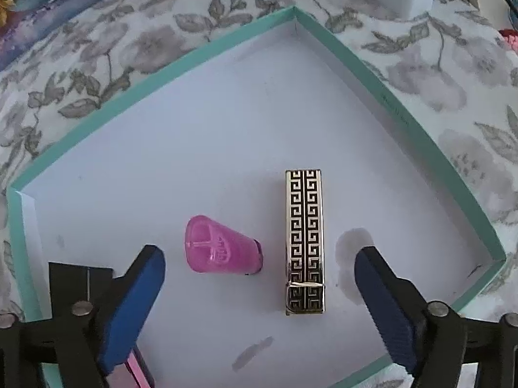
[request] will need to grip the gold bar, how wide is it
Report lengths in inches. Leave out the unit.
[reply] 0.7
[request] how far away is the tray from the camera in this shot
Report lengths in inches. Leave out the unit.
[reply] 7.9
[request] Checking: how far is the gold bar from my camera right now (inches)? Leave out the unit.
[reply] 5.5
